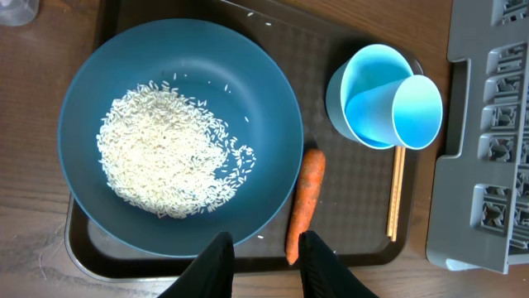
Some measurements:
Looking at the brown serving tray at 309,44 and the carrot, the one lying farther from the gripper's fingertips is the brown serving tray.
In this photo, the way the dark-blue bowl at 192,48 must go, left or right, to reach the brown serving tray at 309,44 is right.
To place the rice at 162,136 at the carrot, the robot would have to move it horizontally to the right in the image.
